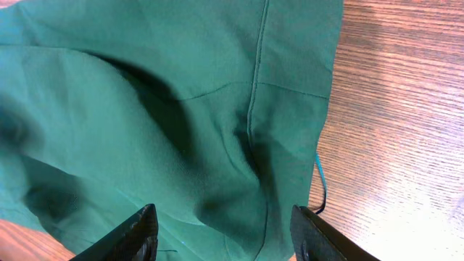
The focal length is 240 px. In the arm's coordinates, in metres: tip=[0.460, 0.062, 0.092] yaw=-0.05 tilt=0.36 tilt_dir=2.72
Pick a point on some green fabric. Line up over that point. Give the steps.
Green fabric: at (164, 93)
Spot straight below the gripper: (270, 142)
Error right in the picture: about -0.094 m
Error up in the picture: about 0.031 m
Picture right, in the arm's axes = (cos(yaw), sin(yaw)) = (cos(-0.05), sin(-0.05)) = (0.999, -0.050)
Picture up, in the arm's axes = (-sin(yaw), cos(yaw)) = (0.050, 0.999)
Move = error right * picture right + error up * picture up = -0.094 * (0.999, -0.050) + 0.031 * (0.050, 0.999) = (-0.092, 0.036) m
Goal = tip + move = (0.460, 0.062) + (-0.092, 0.036) = (0.368, 0.098) m
Length of the move = sqrt((-0.092)^2 + 0.036^2) = 0.099 m
Lined up to begin with (within 0.02 m)? 0.099 >= 0.02, so no
